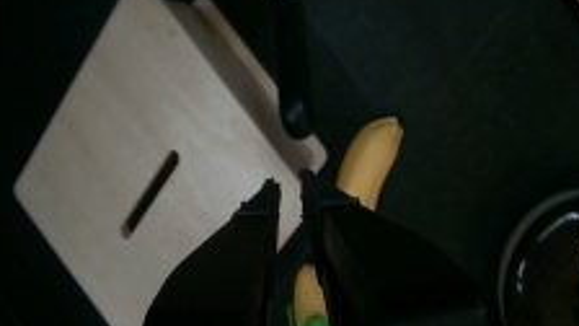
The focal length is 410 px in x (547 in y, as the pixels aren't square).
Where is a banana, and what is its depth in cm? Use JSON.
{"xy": [370, 159], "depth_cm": 30.4}
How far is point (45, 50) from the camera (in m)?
0.388
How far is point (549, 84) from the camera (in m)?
0.300
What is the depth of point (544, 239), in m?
0.279
